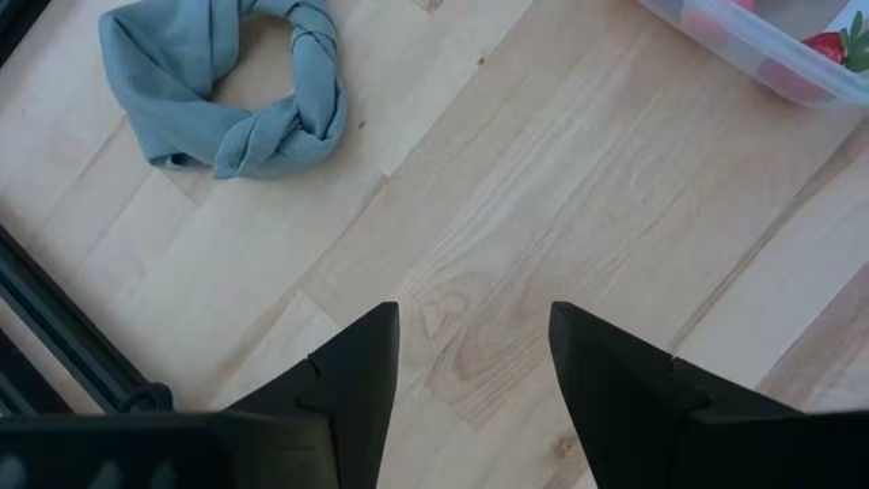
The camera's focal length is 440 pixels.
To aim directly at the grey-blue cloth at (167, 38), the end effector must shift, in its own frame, up.
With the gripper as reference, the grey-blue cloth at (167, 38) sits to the left.
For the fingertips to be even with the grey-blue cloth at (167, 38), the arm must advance 211 mm.
